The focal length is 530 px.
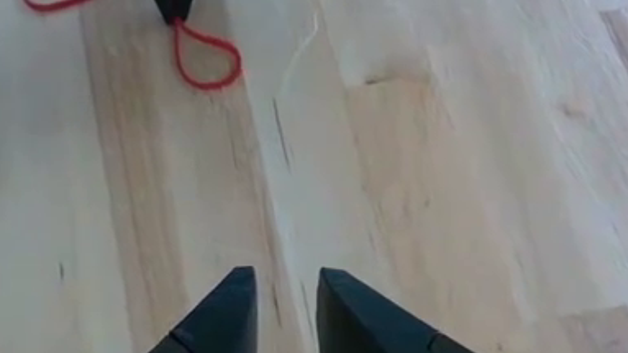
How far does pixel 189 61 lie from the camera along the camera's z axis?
264 millimetres

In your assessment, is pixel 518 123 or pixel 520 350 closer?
pixel 520 350

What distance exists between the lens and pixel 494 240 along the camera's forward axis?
9.49 inches

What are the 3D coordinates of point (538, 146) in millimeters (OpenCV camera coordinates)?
(101, -13, 258)

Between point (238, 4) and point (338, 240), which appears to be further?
point (238, 4)

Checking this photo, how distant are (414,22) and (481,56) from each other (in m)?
0.037

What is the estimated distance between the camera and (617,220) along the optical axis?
24.7 cm

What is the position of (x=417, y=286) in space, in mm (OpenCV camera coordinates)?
(43, 47, 232)

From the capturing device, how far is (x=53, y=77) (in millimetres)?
257

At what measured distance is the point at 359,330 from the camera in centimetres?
8.1

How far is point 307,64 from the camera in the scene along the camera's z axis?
0.876ft

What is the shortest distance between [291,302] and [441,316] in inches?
2.47

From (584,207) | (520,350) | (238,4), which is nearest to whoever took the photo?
(520,350)

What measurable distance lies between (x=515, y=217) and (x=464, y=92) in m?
0.063

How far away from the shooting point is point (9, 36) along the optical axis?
26.4 cm

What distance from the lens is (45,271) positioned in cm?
22.3

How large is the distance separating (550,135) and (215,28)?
167mm

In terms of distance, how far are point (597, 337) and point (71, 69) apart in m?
0.266

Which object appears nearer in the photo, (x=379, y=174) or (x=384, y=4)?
(x=379, y=174)

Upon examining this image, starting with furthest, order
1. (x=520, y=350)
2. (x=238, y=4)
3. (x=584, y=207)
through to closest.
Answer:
(x=238, y=4) > (x=584, y=207) > (x=520, y=350)

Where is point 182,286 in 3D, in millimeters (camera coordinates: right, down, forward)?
(-57, 48, 225)

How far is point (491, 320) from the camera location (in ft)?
0.749

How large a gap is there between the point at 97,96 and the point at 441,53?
0.170 m
